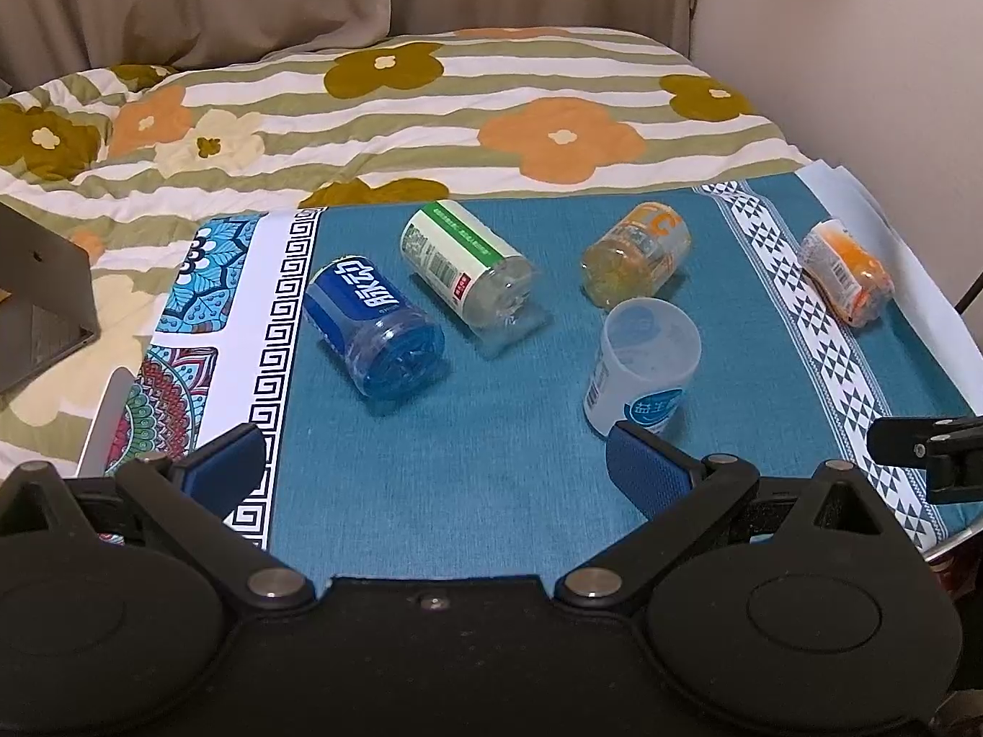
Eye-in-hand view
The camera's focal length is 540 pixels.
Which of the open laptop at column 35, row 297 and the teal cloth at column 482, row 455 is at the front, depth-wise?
teal cloth
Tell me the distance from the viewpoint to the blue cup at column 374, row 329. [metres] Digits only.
0.321
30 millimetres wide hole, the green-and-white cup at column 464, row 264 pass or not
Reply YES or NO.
NO
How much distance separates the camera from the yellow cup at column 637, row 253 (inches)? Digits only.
14.0
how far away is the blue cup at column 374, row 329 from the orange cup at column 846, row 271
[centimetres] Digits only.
37.4
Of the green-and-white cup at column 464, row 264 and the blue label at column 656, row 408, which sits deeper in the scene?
green-and-white cup
